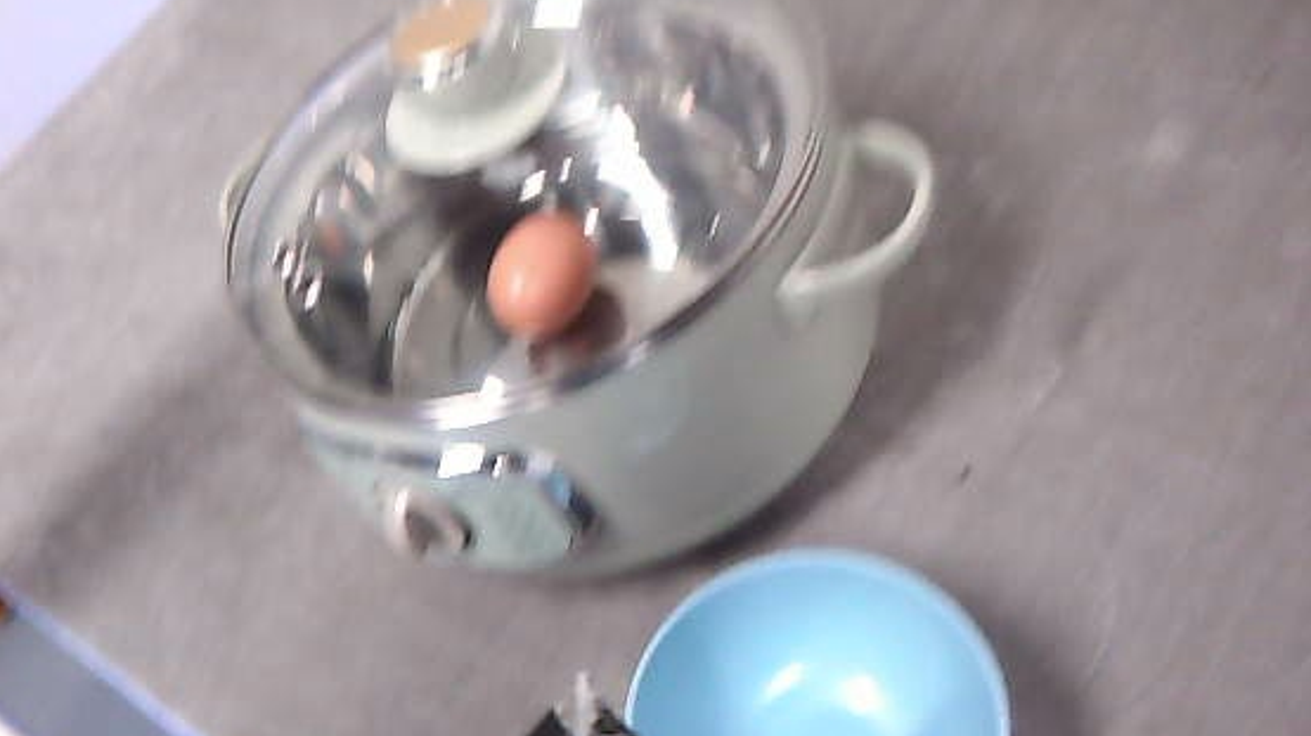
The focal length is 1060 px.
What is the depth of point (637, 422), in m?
0.35
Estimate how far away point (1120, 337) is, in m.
0.43
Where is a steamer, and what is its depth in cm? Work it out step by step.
Location: (611, 436)
Endpoints: (325, 468), (823, 60)
Span in the image = sqrt((823 - 325)**2 + (468 - 60)**2) = 644 px
Physical span ~ 23.2 cm
Distance from the camera = focal length * physical span / span in the image = 1060 * 23.2 / 644 = 38.2 cm
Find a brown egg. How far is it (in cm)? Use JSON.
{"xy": [543, 270], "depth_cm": 43.8}
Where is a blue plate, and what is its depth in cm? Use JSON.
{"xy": [822, 725], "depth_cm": 38.5}
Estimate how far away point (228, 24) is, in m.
0.81
